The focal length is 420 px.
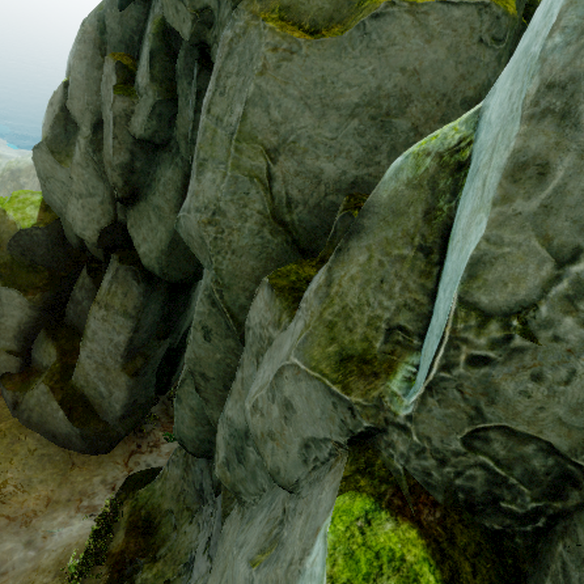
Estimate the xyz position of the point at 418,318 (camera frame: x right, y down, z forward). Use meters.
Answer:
(0.65, 0.13, 2.29)

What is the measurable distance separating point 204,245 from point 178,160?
220 inches

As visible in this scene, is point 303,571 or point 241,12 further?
point 241,12

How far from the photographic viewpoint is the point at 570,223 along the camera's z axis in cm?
165

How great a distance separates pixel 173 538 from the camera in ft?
27.4

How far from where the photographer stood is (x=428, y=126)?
429 cm

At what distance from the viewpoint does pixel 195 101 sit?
7.19 metres

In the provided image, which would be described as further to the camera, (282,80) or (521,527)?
(282,80)

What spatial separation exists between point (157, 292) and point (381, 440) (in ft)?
38.8

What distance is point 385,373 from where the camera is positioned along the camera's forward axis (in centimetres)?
227

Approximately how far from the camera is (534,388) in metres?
1.82

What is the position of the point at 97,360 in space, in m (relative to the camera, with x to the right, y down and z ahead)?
(-6.53, 2.27, 13.63)

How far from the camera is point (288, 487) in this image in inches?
115

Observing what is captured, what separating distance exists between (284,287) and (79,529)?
11698mm

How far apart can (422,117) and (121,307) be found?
1116 cm

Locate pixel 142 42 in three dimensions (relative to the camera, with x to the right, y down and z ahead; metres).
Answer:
(-3.75, -6.25, 9.75)

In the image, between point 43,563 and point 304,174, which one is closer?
point 304,174

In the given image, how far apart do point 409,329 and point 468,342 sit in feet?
1.54

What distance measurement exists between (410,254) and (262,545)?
7.39 ft

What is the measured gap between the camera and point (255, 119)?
166 inches

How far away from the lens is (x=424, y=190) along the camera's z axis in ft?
7.77

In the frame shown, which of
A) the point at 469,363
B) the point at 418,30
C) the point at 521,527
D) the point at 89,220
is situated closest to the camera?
the point at 469,363

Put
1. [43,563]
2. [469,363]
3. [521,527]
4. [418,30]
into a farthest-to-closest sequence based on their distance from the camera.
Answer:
1. [43,563]
2. [418,30]
3. [521,527]
4. [469,363]
